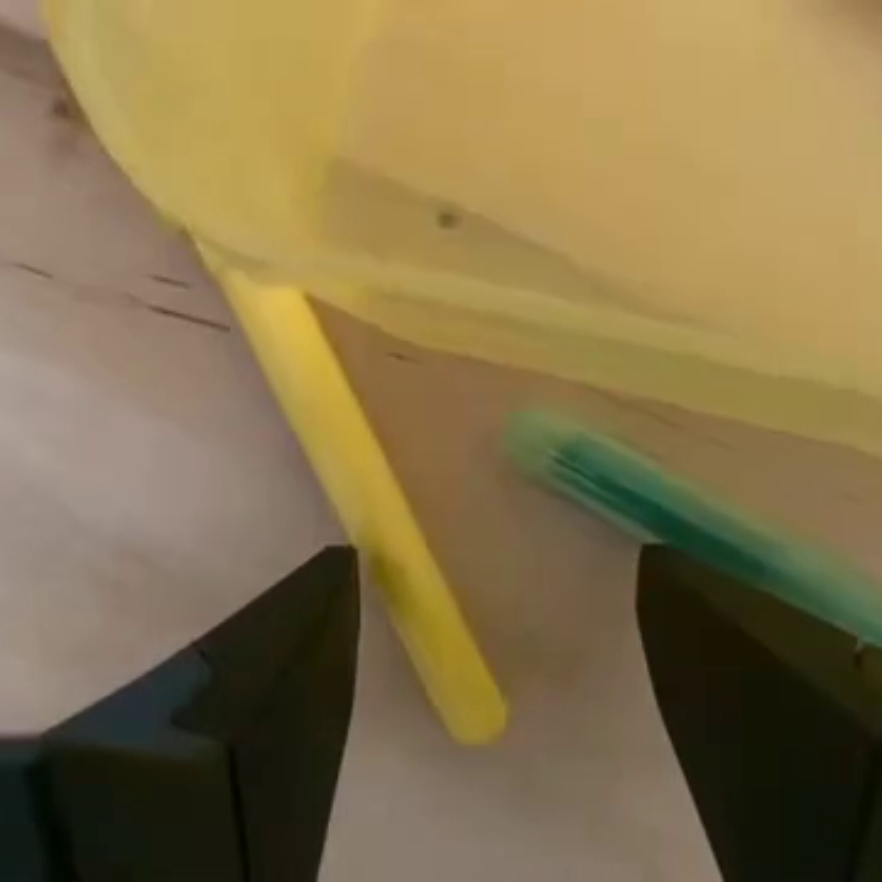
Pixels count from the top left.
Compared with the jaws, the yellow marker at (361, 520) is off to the left.
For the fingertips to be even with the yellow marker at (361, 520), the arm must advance 0.009 m.
